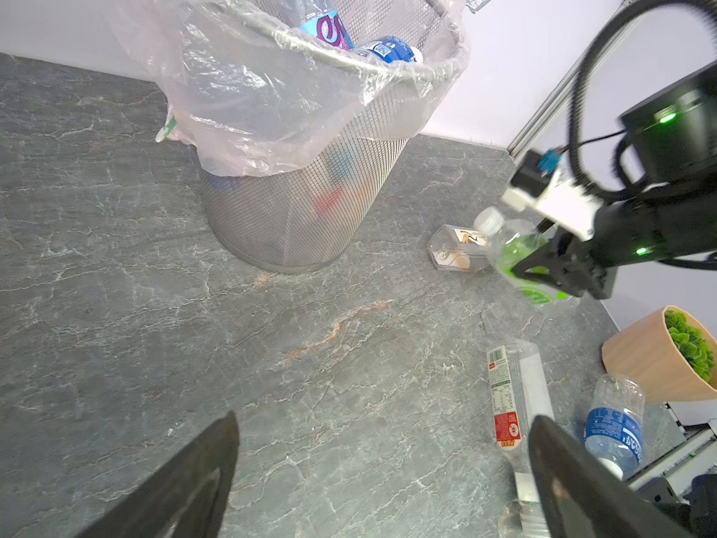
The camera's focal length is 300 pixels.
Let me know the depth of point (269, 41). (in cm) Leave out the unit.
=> 17.5
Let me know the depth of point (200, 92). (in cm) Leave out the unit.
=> 19.7
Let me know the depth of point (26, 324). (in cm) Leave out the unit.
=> 30.6
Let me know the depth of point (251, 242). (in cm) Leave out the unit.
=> 36.9
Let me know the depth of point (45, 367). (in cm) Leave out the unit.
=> 29.4
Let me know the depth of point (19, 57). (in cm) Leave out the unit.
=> 45.7
